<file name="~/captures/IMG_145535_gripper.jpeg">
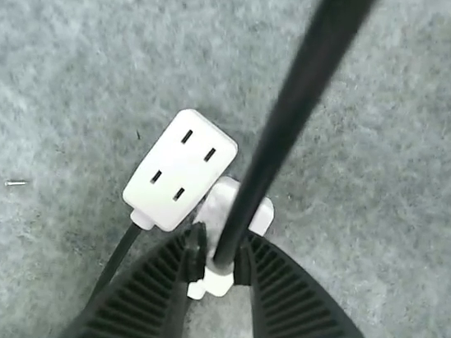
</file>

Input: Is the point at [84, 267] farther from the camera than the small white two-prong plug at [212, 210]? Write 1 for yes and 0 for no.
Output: 1
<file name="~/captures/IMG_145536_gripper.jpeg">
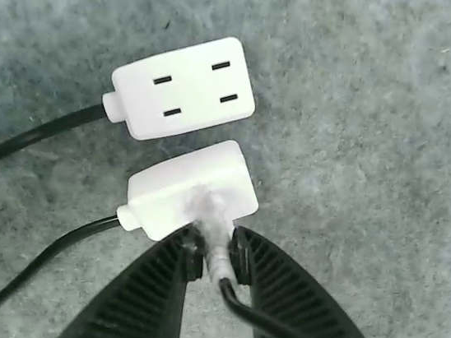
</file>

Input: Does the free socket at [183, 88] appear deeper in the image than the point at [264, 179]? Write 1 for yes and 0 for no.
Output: 0
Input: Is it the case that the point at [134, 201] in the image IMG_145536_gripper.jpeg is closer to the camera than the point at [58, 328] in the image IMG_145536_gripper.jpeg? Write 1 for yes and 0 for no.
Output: 1
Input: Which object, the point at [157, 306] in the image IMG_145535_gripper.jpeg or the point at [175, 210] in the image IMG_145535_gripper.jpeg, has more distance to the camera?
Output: the point at [175, 210] in the image IMG_145535_gripper.jpeg
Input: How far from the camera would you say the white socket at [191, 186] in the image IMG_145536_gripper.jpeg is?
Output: 14.1 cm
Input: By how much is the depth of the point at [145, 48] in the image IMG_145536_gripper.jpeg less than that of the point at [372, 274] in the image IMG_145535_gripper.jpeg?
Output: 4.3 cm
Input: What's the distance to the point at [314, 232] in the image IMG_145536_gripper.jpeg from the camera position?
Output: 16.6 cm
